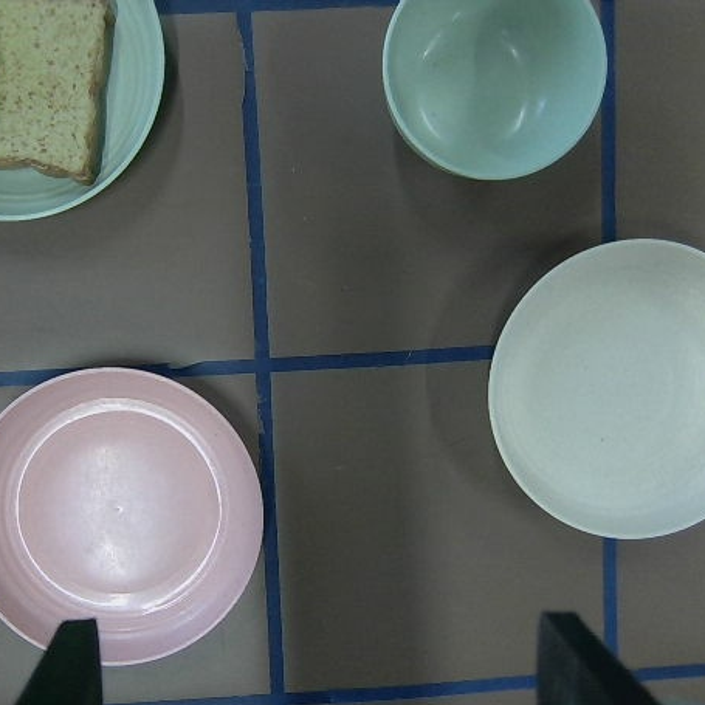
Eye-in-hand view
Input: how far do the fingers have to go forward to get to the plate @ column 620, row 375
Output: 34.3cm
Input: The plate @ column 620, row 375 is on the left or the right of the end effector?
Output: Right
